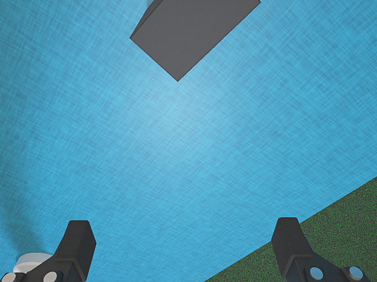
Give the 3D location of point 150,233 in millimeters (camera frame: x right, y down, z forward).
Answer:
(-62, 150, 439)

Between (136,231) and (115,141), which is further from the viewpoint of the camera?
(136,231)

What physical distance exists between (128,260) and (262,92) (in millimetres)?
379

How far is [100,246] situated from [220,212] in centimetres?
21.5

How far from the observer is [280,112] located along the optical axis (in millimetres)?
305

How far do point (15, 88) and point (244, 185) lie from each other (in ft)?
0.974

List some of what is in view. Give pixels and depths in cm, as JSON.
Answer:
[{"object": "box", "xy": [187, 30], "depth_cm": 16.5}]

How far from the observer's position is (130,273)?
51.3 cm

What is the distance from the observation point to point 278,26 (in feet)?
0.820

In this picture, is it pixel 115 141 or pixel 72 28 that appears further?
pixel 115 141

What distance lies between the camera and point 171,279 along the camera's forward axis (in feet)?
1.727

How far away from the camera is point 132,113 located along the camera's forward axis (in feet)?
1.000

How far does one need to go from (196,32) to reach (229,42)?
103mm

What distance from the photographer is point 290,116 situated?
30.7 centimetres

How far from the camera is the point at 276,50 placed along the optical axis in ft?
0.862

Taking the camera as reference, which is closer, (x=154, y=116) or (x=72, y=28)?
(x=72, y=28)

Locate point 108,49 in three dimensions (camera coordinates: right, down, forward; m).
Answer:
(-0.076, -0.088, 0.262)

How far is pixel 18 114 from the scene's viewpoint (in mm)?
305
